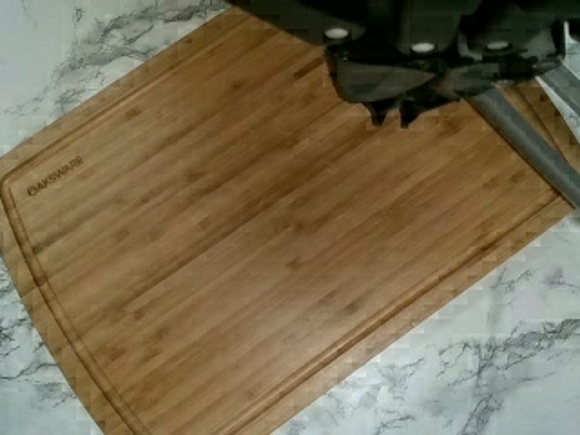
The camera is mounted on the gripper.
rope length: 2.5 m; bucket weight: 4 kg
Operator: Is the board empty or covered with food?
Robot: The board is empty, with no food on it.
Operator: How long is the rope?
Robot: 2.5 m
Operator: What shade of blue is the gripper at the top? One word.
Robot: Black
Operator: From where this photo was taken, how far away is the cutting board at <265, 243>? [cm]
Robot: 42.4
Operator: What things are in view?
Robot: Wooden cutting board, marbled surface, black gripper, grey bar
